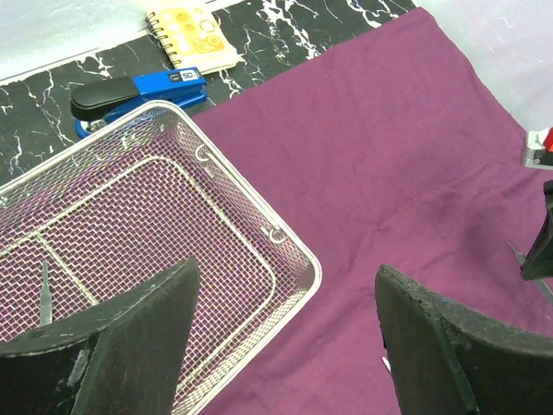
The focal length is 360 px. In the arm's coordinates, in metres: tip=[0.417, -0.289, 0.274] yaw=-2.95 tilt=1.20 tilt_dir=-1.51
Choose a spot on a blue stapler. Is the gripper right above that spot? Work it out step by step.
Blue stapler: pixel (99, 102)
Going straight down, the gripper lands at: (213, 312)
Offset right in the picture: about -0.131 m
Offset up in the picture: about 0.195 m
Picture right, in the arm's axes = (cos(yaw), sin(yaw)) = (cos(-2.95), sin(-2.95)) = (-0.982, -0.190)
Picture up, in the arm's axes = (-sin(yaw), cos(yaw)) = (0.190, -0.982)
Move = offset right * picture right + offset up * picture up = -0.131 * (-0.982, -0.190) + 0.195 * (0.190, -0.982) = (0.166, -0.167) m
New position = tip + move = (0.417, -0.289) + (0.166, -0.167) = (0.583, -0.456) m
Length of the move = sqrt(0.166^2 + (-0.167)^2) = 0.235 m
Lined up (within 0.02 m)? 0.235 >= 0.02, so no
